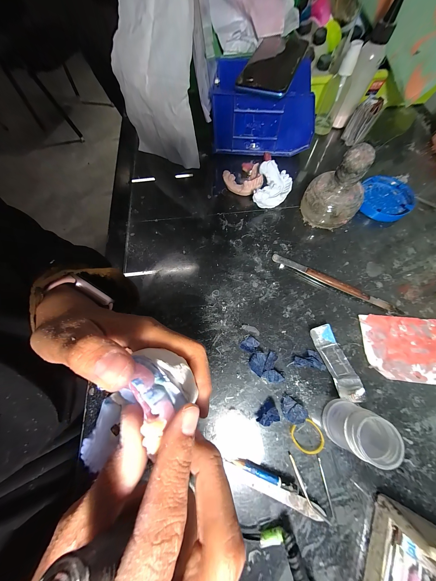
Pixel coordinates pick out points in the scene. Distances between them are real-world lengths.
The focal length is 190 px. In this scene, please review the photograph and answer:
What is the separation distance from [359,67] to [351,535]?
0.596 meters

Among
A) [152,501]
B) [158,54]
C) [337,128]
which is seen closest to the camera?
[152,501]

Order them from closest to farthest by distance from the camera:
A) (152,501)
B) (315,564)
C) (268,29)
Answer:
(152,501)
(315,564)
(268,29)

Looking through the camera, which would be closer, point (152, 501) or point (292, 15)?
point (152, 501)

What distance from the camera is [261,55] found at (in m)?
0.319

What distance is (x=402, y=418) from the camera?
0.667ft

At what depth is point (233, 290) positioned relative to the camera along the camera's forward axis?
258 millimetres

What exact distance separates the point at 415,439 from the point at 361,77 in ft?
1.671

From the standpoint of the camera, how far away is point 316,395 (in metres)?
0.213

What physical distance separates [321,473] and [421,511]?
90 millimetres

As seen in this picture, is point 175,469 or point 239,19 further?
point 239,19

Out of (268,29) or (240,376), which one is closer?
(240,376)

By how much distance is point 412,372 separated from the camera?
216 mm

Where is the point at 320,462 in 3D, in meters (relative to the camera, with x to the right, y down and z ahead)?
(0.105, 0.177, 0.193)

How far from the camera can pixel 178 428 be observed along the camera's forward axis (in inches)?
3.26

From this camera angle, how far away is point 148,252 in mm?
285

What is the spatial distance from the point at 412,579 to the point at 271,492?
121 millimetres

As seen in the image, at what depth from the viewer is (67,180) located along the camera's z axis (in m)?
1.505

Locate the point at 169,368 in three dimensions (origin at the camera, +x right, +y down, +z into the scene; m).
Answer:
(-0.027, 0.043, 0.104)

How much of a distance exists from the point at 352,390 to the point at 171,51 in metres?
0.463

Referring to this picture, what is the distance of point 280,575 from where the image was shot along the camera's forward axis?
16.5cm

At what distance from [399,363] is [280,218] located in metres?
0.243

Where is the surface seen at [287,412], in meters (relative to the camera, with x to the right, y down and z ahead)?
(0.075, 0.133, 0.204)
